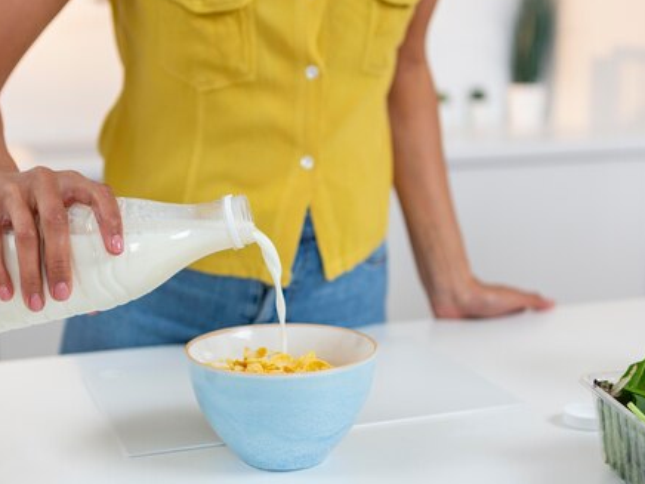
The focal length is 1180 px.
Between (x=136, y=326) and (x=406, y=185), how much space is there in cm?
40

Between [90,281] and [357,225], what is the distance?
595mm

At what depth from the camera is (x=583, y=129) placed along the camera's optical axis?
2975 millimetres

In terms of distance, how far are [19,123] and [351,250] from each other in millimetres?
1522

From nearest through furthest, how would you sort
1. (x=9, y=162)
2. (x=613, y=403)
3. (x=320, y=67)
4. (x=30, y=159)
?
(x=613, y=403)
(x=9, y=162)
(x=320, y=67)
(x=30, y=159)

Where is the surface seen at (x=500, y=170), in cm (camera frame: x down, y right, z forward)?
(-16, 40, 263)

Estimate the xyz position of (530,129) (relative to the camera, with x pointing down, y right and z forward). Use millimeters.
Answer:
(-280, 517, 2957)

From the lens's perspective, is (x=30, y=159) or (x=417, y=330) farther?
(x=30, y=159)

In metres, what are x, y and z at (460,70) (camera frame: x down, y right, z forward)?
(-0.44, 0.36, 3.07)

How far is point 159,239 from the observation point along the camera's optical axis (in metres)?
0.85

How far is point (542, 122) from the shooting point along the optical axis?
310cm

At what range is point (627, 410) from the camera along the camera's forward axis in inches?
31.9

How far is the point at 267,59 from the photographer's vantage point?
128 centimetres

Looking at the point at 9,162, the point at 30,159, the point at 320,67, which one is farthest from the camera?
the point at 30,159

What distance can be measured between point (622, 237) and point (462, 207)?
1.46 ft

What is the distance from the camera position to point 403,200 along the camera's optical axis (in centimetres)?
152

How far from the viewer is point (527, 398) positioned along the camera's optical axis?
41.4 inches

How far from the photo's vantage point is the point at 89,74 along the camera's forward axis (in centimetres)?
274

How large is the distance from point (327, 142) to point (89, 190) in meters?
0.53

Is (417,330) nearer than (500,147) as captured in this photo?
Yes

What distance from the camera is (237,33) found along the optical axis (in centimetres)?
126

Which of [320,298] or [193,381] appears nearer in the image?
[193,381]

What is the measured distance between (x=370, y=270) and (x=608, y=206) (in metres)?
1.45
